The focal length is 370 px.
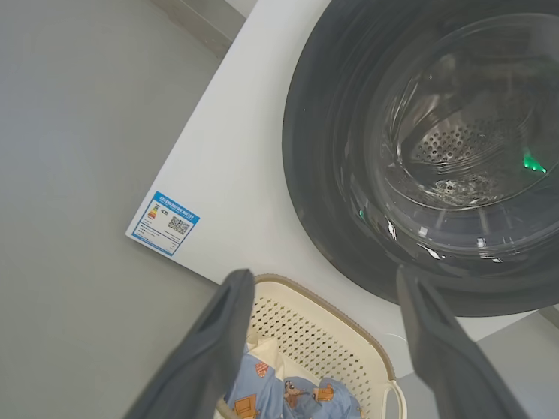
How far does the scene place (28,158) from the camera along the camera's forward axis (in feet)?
2.021

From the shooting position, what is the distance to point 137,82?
0.861 metres

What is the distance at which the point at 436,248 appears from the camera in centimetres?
50.1

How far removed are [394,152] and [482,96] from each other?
4.74 inches

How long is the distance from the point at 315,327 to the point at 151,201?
0.308m

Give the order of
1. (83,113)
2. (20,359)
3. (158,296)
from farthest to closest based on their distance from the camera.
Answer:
(83,113), (158,296), (20,359)

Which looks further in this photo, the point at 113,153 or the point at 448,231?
the point at 113,153

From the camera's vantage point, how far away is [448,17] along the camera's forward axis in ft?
1.094

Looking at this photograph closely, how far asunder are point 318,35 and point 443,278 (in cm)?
35.0

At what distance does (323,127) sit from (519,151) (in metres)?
0.258

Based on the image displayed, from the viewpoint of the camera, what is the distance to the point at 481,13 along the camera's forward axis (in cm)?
33.0

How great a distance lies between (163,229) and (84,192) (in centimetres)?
16.8

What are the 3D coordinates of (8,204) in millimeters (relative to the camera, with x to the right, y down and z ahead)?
(-364, -6, 553)

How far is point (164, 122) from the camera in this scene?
84.5 centimetres

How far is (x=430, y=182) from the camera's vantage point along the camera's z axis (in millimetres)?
483

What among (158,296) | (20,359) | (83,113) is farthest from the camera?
(83,113)

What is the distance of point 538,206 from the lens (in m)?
0.461

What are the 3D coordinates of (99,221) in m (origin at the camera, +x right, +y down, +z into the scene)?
(-0.274, 0.018, 0.618)

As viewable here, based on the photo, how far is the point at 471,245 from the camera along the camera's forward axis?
1.647 feet

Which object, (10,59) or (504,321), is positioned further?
(10,59)

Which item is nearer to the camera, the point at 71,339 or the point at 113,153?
the point at 71,339

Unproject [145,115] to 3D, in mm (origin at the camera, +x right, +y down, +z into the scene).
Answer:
(-277, -197, 828)

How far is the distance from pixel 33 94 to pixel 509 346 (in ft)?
4.764
